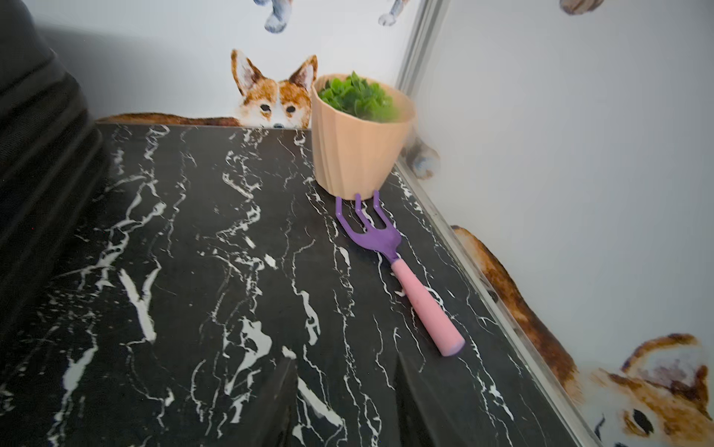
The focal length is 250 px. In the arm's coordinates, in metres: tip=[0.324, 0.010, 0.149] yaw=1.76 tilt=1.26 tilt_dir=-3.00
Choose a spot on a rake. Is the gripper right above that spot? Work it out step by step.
Rake: at (409, 286)
Where the gripper would land: (318, 432)
Error right in the image: about 0.087 m
Error up in the image: about 0.122 m
Image right, in the arm's axes = (cos(yaw), sin(yaw)) = (cos(1.76), sin(1.76)) = (-0.188, 0.982)
Image up, in the arm's axes = (-sin(yaw), cos(yaw)) = (-0.982, -0.188)
Move = error right * image right + error up * image up = 0.087 * (-0.188, 0.982) + 0.122 * (-0.982, -0.188) = (-0.136, 0.062) m
Goal = tip + move = (0.324, 0.010) + (-0.136, 0.062) = (0.188, 0.072) m
Distance to move = sqrt((-0.136)^2 + 0.062^2) = 0.149 m
Lined up (within 0.02 m)? 0.149 >= 0.02, so no
